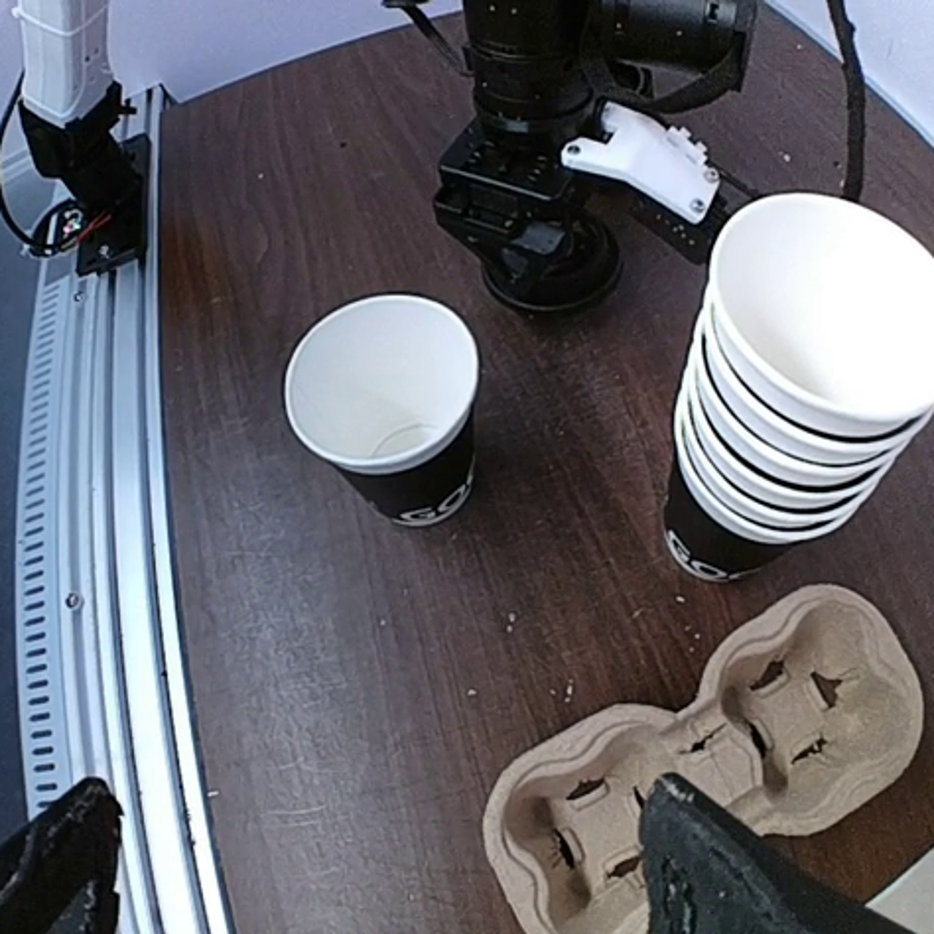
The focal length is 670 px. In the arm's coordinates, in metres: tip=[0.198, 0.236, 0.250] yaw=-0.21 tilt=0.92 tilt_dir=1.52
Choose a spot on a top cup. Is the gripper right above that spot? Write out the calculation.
Top cup: pixel (836, 314)
Where the gripper would land: (484, 801)
Error right in the image ≈ 0.135 m
Error up in the image ≈ 0.124 m
Image right, in the arm's axes = (cos(yaw), sin(yaw)) = (cos(-0.21), sin(-0.21)) = (0.978, -0.208)
Image up, in the arm's axes = (-sin(yaw), cos(yaw)) = (0.208, 0.978)
Move = error right · image right + error up · image up = 0.135 · (0.978, -0.208) + 0.124 · (0.208, 0.978) = (0.158, 0.093) m
Goal = tip + move = (0.198, 0.236) + (0.158, 0.093) = (0.356, 0.329) m
Length of the move = √(0.158² + 0.093²) = 0.183 m
Lined up (within 0.02 m)? 0.183 ≥ 0.02, so no
